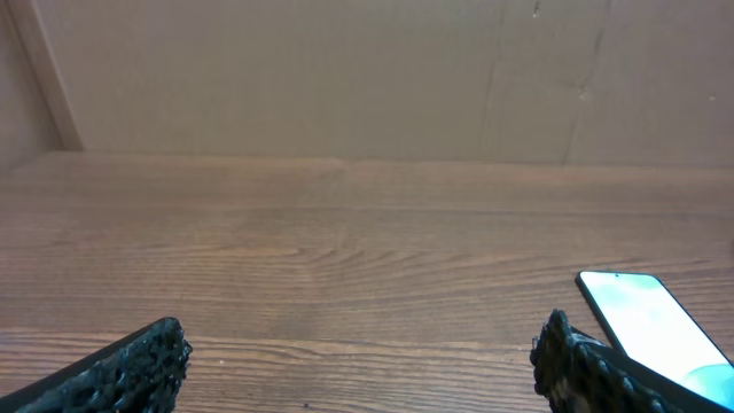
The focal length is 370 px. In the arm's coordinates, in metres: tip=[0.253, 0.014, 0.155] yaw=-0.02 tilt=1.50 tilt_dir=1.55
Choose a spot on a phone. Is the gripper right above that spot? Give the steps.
Phone: at (654, 332)
Going straight down, the gripper lands: below the image
Error right in the image ≈ 0.240 m
Error up in the image ≈ 0.144 m
Image right, in the arm's axes = (cos(yaw), sin(yaw)) = (cos(-0.02), sin(-0.02)) = (1.000, -0.020)
Image up, in the arm's axes = (-sin(yaw), cos(yaw)) = (0.020, 1.000)
Move = error right × image right + error up × image up = 0.240 × (1.000, -0.020) + 0.144 × (0.020, 1.000) = (0.243, 0.139) m
Target = tip + move = (0.253, 0.014) + (0.243, 0.139) = (0.496, 0.153) m
Distance to move = √(0.243² + 0.139²) = 0.280 m
Lined up (within 0.02 m)? 0.280 ≥ 0.02, so no
